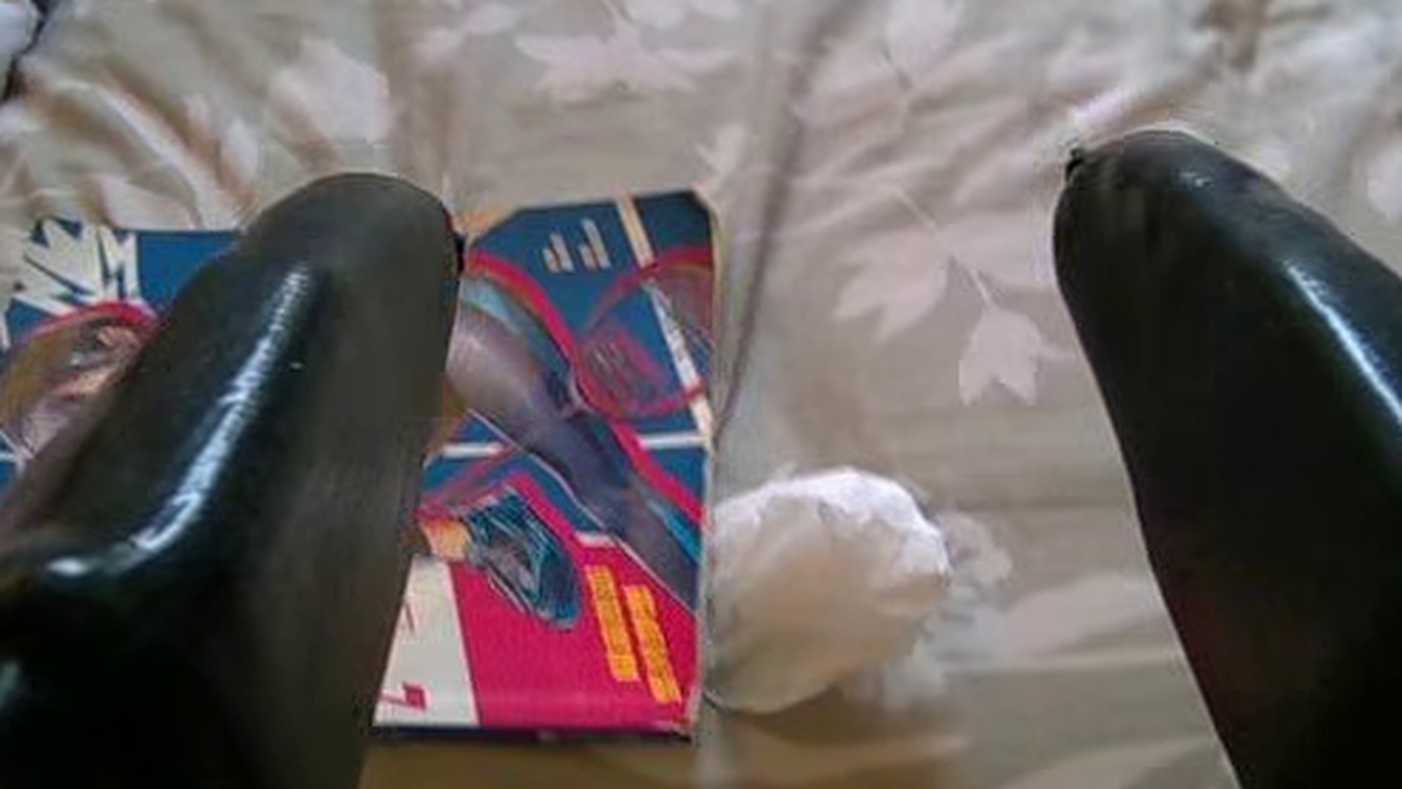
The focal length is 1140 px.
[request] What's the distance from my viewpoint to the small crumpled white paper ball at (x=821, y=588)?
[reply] 28.0 centimetres
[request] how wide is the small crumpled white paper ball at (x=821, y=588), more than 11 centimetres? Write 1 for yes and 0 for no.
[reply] 0
